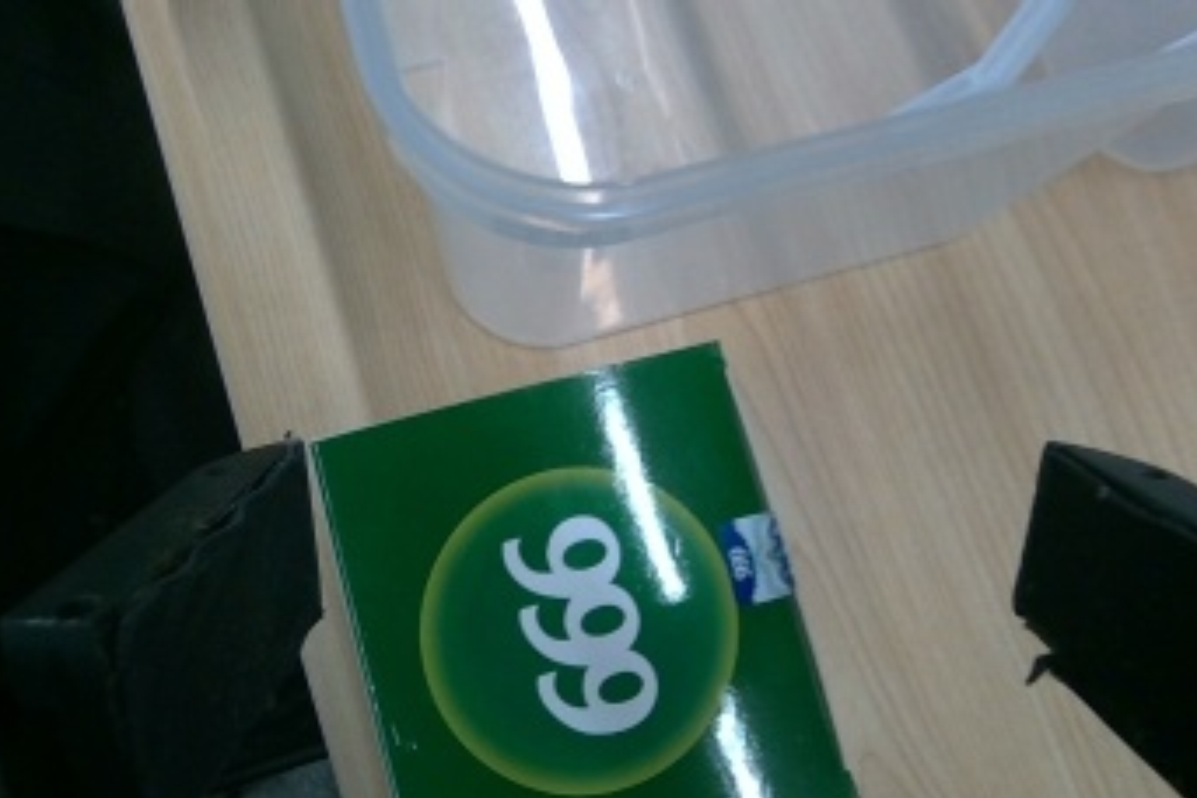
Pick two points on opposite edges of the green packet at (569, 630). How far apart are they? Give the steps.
Actual span ≈ 7.4 cm
Opposite edges: (368, 682), (788, 575)
Span in pixels = √((788 - 368)² + (682 - 575)²) = 433 px
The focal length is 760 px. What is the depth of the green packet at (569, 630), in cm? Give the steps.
Depth = focal length × actual span / span in pixels = 760 × 7.4 / 433 = 13.0 cm
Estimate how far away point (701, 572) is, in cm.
13.3
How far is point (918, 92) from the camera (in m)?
0.249
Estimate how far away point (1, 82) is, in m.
0.221
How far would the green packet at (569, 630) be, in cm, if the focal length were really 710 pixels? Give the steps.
Depth = focal length × actual span / span in pixels = 710 × 7.4 / 433 = 12.1 cm
